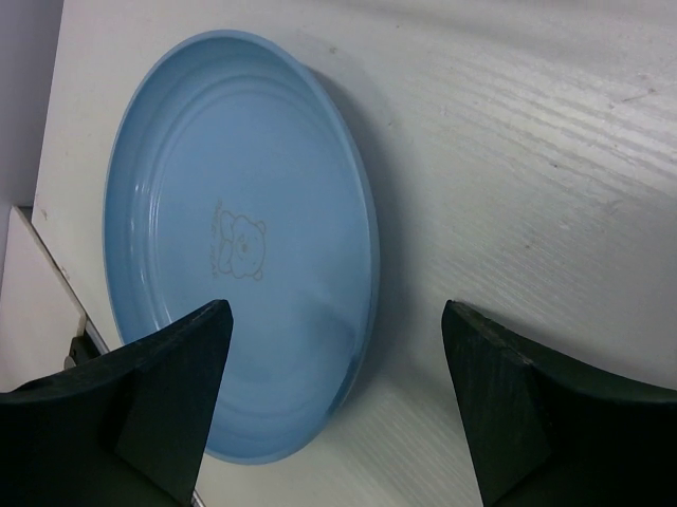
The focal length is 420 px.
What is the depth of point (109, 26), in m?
0.298
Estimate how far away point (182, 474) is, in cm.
10.3
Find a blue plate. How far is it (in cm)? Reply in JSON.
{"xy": [238, 198], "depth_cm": 21.3}
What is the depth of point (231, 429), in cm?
21.1
